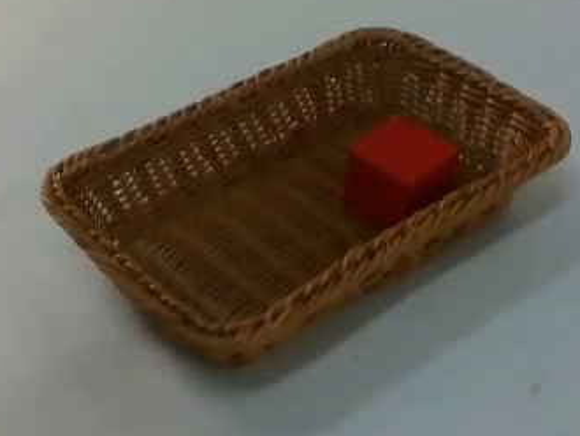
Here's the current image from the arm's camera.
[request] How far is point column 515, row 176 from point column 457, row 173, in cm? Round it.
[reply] 9cm
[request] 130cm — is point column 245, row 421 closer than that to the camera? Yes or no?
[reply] yes
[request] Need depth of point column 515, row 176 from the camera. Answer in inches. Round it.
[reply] 25in
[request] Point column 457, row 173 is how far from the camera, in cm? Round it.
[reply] 72cm
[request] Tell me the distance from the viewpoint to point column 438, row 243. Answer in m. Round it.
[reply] 0.66m
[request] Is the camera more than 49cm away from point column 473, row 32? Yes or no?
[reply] yes
